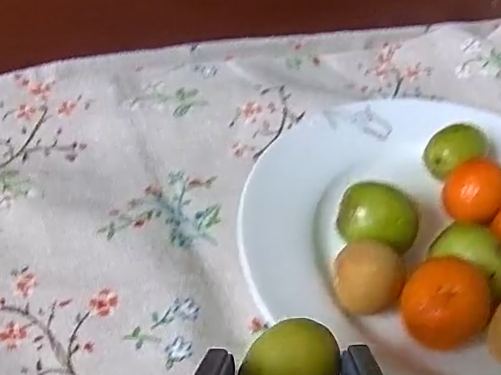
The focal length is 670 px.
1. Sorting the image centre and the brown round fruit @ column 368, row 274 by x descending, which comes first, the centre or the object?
the object
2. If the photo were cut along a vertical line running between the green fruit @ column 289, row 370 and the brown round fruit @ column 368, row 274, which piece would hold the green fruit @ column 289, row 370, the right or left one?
left
